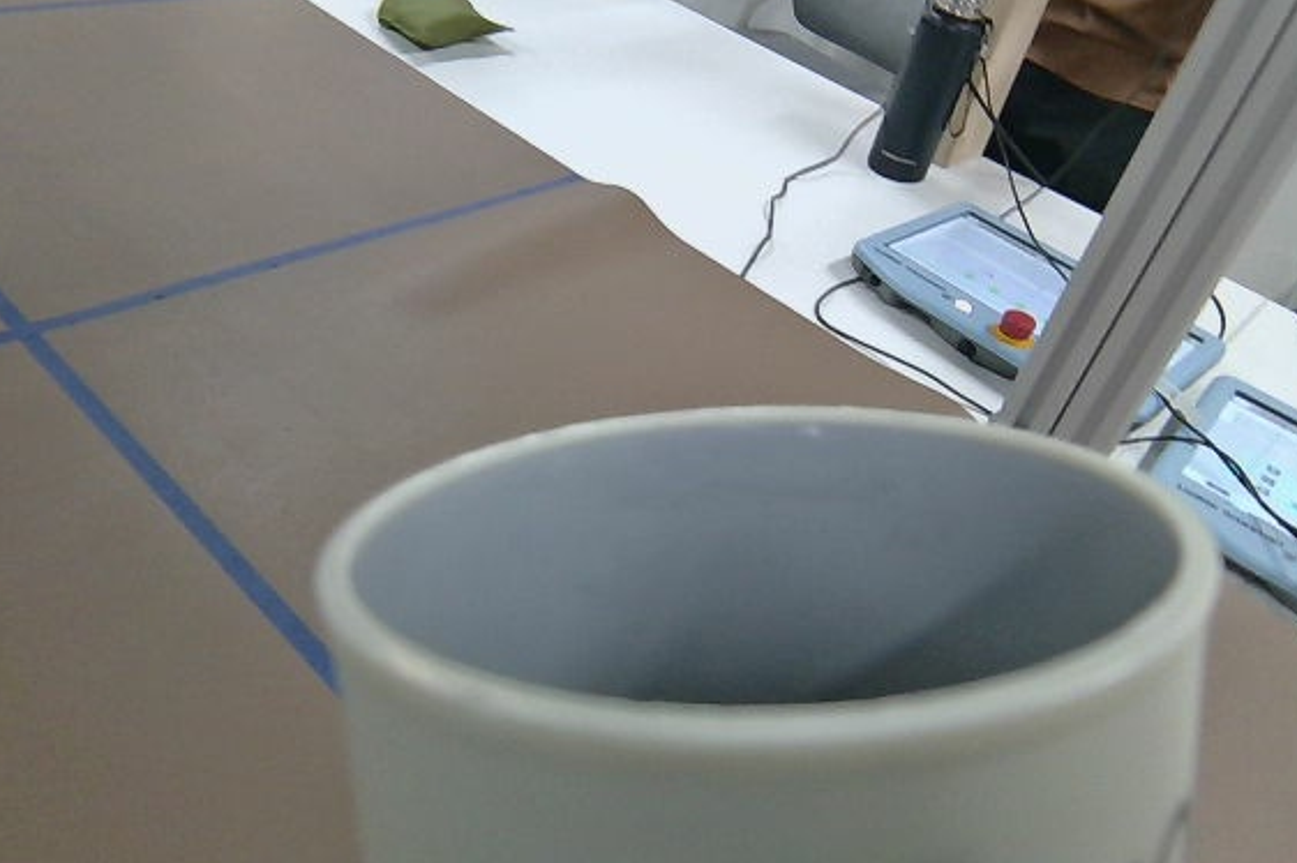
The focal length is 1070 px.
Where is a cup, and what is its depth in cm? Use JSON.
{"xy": [718, 672], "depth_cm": 14.8}
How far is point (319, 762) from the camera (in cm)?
39.2
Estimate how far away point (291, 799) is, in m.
0.379
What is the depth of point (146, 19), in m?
0.877
